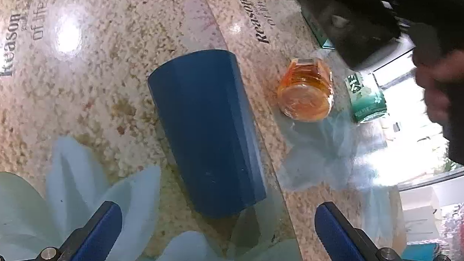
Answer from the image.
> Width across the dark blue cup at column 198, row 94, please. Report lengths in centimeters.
6.4 cm
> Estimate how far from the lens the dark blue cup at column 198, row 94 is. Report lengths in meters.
0.152 m
